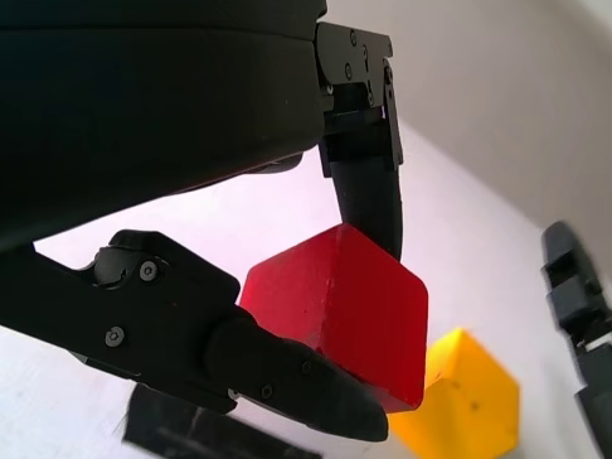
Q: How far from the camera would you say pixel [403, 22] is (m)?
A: about 0.494 m
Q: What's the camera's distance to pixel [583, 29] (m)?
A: about 0.482 m
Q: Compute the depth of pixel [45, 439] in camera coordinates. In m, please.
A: about 0.146 m
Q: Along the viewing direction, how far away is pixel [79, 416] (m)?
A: about 0.157 m
